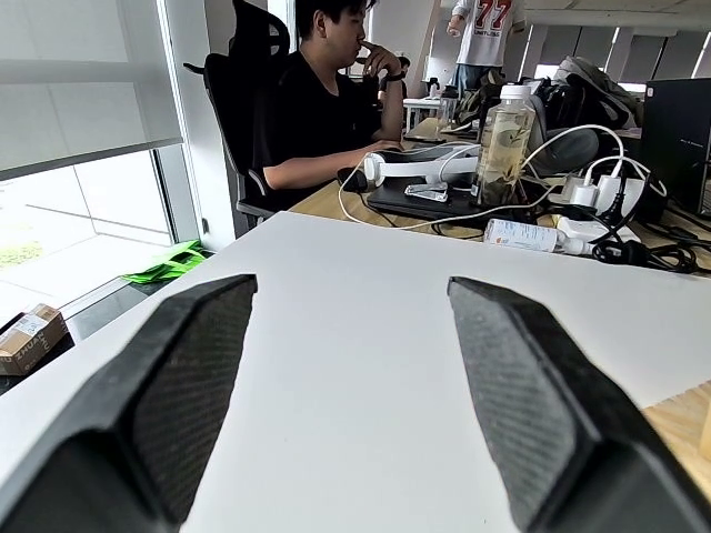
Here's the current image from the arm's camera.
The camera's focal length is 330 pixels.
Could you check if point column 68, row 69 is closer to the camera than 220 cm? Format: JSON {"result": true}
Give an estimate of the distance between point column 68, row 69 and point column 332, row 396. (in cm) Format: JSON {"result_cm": 150.0}
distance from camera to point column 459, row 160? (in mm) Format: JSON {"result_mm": 618}
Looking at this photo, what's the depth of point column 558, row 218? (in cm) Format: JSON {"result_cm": 55.1}
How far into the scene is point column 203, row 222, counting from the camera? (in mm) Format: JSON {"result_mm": 1701}
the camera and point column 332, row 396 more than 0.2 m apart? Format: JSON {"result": true}
